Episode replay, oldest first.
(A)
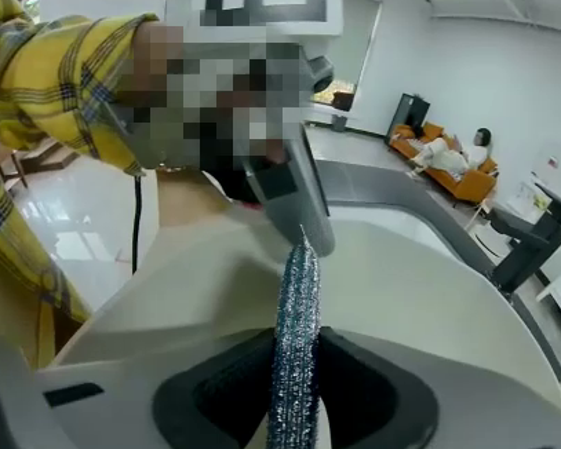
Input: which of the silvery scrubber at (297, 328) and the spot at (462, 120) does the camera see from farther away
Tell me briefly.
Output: The spot at (462, 120) lies farther out.
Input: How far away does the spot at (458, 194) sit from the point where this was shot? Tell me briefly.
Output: Maybe 1.956 meters.
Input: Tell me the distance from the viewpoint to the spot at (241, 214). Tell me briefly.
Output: 0.149 meters or so.
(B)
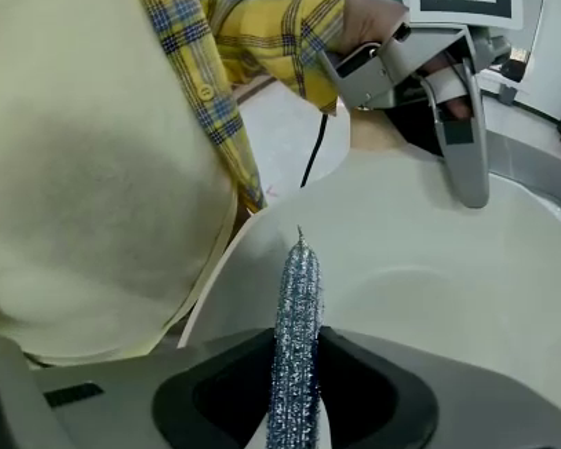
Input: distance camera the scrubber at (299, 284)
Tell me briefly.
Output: Its depth is about 0.105 meters.
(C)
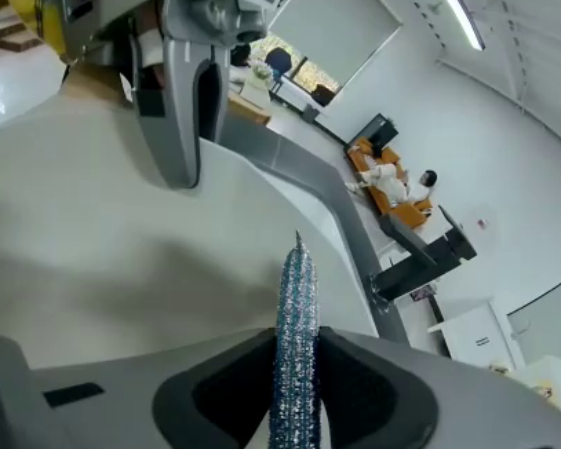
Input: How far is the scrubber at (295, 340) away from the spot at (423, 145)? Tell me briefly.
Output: Best guess: 3.562 meters.
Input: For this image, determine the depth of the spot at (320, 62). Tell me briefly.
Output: Looks like 2.888 meters.
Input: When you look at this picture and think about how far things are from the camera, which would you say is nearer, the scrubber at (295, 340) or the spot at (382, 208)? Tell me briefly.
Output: I'd say the scrubber at (295, 340).
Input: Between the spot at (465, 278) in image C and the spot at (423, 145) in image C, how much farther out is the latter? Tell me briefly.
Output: Something like 0.783 meters.
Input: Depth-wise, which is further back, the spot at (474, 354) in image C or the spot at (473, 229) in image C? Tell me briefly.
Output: The spot at (473, 229) in image C lies farther out.
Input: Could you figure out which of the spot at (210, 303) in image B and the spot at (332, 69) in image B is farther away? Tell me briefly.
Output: Looks like the spot at (332, 69) in image B.
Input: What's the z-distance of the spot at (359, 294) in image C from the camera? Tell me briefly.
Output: The depth is 0.154 meters.
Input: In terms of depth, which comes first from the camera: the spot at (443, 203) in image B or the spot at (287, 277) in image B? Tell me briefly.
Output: The spot at (287, 277) in image B is closer to the camera.
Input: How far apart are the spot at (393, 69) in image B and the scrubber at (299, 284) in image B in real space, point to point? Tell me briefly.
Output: About 0.153 meters.
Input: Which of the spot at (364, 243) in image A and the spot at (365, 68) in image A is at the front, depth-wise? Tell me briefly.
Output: The spot at (364, 243) in image A is nearer.
